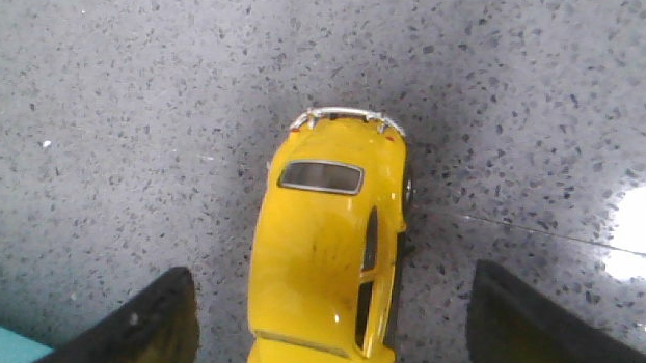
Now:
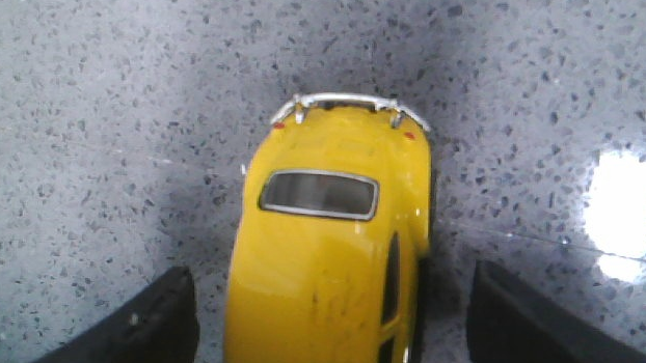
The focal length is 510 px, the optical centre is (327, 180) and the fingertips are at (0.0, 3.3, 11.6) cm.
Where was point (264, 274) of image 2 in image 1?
[281, 228]
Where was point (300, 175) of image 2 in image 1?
[308, 164]
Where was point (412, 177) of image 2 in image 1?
[391, 169]
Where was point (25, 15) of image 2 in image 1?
[107, 45]
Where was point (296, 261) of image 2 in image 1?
[302, 222]
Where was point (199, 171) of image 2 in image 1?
[235, 166]
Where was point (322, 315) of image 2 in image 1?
[319, 258]
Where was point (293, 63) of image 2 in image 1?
[308, 85]
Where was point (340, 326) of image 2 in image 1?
[331, 267]
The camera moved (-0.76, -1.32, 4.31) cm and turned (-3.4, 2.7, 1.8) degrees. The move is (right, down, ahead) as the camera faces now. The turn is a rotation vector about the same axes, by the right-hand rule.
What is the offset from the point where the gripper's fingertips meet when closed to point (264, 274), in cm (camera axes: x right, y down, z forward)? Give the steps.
In image 1: (281, 228)
Lens distortion: small
Corrected for the turn = (281, 228) rotated by (3.4, -2.7, -1.8) degrees = (258, 200)
Shift in y = 200 − 274 = -74 px
Pixels from centre = 200 − 180 = 20 px
Depth = (focal length × move down − pixels from centre × move ahead) / shift = (510 × (-1.32) − 20 × 4.31) / (-74) = (-673.2 − 86.2) / (-74) = -759.4 / (-74) = 10.3 cm
Right of the camera = (x − centre x) × depth / focal length = (264 − 327) × 10.3 / 510 = -1.3 cm
Down from the camera = (y − centre y) × depth / focal length = (274 − 180) × 10.3 / 510 = 1.9 cm
From the fingertips = (right, down, depth) − fingertips = (-1.3, 1.9, 10.3) − (0.0, 3.3, 11.6) = (-1.3, -1.4, -1.3) cm
Would the fingertips close on that exact spot? maybe
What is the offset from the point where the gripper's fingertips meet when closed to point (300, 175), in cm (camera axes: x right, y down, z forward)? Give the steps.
In image 1: (308, 164)
Lens distortion: small
Corrected for the turn = (308, 164) rotated by (3.4, -2.7, -1.8) degrees = (283, 135)
Shift in y = 135 − 175 = -40 px
Pixels from centre = 135 − 180 = -45 px
Depth = (focal length × move down − pixels from centre × move ahead) / shift = (510 × (-1.32) − (-45) × 4.31) / (-40) = (-673.2 − (-193.95)) / (-40) = -479.25 / (-40) = 12.0 cm
Right of the camera = (x − centre x) × depth / focal length = (300 − 327) × 12.0 / 510 = -0.6 cm
Down from the camera = (y − centre y) × depth / focal length = (175 − 180) × 12.0 / 510 = -0.1 cm
From the fingertips = (right, down, depth) − fingertips = (-0.6, -0.1, 12.0) − (0.0, 3.3, 11.6) = (-0.6, -3.4, 0.4) cm
Would the fingertips close on that exact spot? no
